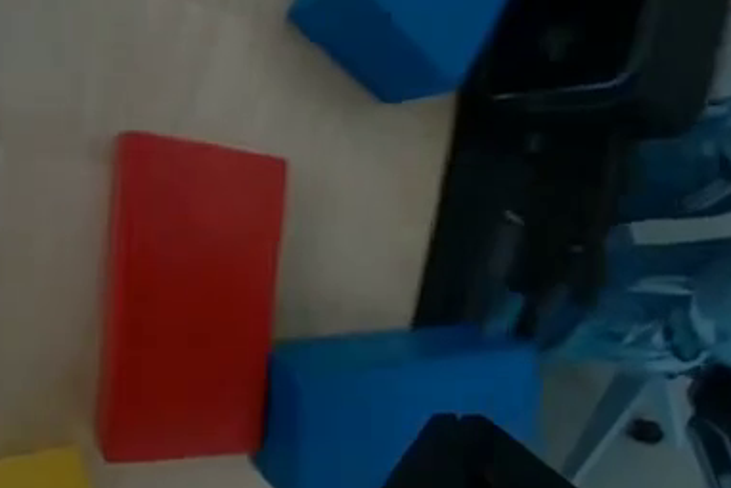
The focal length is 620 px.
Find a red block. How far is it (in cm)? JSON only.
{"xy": [199, 192], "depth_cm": 12.1}
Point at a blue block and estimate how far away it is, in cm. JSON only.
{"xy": [360, 385], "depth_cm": 13.0}
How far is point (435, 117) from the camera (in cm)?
15.9
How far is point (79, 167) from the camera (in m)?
0.118
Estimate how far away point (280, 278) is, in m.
0.145
